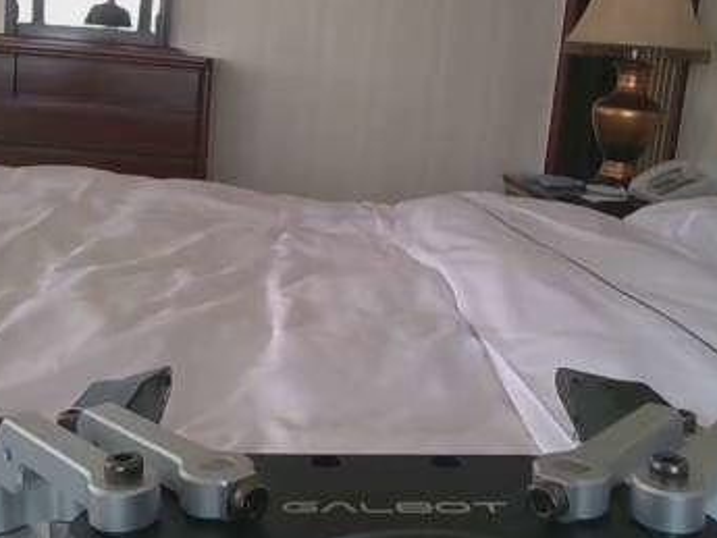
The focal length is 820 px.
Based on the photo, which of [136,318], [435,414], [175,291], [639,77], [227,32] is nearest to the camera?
[435,414]

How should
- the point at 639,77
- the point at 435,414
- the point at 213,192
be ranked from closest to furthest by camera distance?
the point at 435,414 → the point at 213,192 → the point at 639,77

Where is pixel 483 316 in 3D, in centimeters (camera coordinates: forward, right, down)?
(93.5, 14.0, 5.3)

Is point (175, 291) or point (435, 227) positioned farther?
point (435, 227)

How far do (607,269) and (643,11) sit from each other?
5.128 ft

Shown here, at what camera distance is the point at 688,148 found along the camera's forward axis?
2.59 m

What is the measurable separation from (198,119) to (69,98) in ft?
1.65

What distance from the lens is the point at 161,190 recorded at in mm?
1609

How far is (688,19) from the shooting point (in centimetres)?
234.5

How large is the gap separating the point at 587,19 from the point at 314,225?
1.39 metres

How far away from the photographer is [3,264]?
991mm

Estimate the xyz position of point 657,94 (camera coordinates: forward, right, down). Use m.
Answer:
(2.596, 0.958, -0.561)

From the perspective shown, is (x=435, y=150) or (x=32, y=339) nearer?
(x=32, y=339)

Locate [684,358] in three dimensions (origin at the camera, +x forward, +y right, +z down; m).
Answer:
(0.748, 0.292, 0.079)

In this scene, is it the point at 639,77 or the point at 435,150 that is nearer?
the point at 639,77

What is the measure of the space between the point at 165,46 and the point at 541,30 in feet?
5.63

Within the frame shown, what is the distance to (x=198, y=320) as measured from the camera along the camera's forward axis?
87.3 centimetres

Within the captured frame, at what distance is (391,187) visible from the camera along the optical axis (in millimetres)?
3811

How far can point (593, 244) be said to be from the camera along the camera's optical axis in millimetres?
1197

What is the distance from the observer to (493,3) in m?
3.65

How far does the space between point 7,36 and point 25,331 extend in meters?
2.93

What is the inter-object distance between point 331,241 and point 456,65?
254.0cm

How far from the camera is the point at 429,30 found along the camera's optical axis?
364.9 cm
